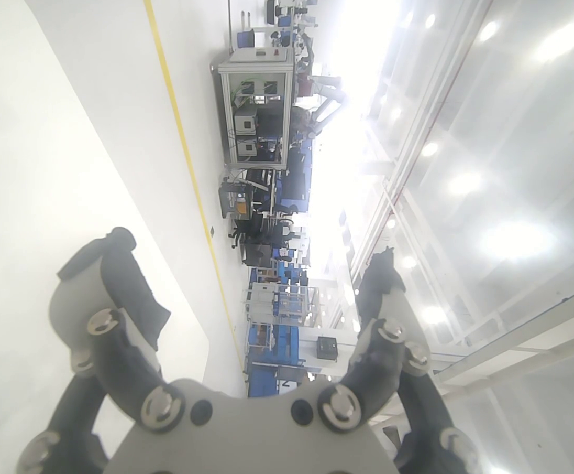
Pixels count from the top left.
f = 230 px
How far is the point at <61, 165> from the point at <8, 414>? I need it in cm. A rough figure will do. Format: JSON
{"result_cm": 29}
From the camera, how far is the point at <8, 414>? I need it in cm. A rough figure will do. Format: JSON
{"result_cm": 20}
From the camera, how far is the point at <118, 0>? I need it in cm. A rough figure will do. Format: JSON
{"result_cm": 114}
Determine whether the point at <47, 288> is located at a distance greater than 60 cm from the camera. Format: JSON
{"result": false}
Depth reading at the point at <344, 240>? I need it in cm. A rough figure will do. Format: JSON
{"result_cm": 760}
